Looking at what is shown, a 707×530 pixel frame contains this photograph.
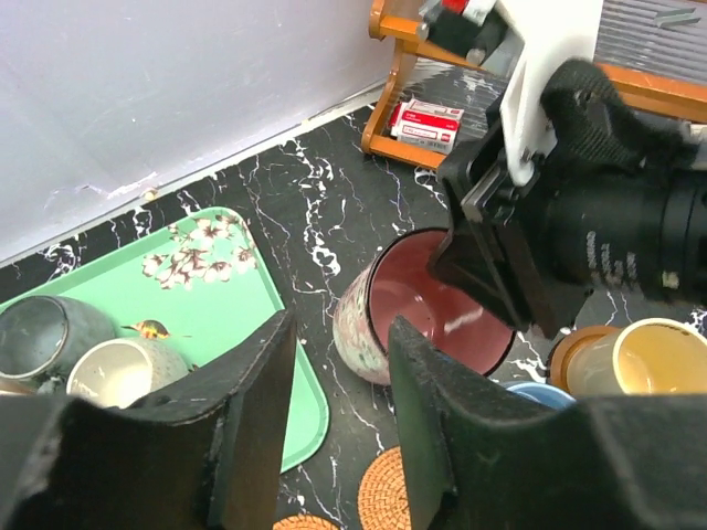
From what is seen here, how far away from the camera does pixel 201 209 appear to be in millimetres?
544

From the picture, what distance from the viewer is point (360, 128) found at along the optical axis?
1.857 ft

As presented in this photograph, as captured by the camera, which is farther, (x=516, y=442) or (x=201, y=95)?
(x=201, y=95)

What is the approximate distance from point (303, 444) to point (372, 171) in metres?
0.32

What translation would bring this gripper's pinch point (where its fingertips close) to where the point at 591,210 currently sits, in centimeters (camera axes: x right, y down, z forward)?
(8.9, -3.9, 0.2)

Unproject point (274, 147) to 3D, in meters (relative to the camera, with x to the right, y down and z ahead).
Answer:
(-0.093, -0.158, 0.568)

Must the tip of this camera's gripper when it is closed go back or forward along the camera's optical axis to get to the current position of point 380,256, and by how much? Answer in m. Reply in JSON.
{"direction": "forward", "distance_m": 0.082}

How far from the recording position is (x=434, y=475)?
2.70 inches

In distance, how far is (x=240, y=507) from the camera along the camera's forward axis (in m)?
0.08

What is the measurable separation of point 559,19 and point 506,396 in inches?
4.60

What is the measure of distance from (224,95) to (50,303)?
0.29 m

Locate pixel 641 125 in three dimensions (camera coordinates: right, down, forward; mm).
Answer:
(96, -46, 139)

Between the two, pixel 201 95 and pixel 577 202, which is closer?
pixel 577 202

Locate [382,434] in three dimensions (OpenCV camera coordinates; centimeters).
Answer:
(3.7, 16.5, 42.7)

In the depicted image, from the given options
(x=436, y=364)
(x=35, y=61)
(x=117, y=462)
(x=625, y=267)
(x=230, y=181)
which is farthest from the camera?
(x=230, y=181)

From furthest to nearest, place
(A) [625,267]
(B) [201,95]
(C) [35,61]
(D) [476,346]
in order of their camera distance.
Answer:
(B) [201,95] > (C) [35,61] > (D) [476,346] > (A) [625,267]

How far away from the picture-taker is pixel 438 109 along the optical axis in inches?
20.78

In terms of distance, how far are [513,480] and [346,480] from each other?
0.41 metres

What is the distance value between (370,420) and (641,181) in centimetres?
35.0

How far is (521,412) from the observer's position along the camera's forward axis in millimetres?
39

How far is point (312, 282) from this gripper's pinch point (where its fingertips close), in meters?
0.35

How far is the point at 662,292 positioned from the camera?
5.72 inches

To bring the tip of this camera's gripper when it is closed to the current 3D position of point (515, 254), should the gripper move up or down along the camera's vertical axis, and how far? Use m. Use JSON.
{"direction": "up", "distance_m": 0.024}

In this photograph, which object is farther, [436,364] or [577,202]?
[577,202]

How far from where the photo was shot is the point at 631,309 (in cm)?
44.9

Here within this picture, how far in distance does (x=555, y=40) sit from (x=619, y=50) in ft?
1.57

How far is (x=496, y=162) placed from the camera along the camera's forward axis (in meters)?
0.16
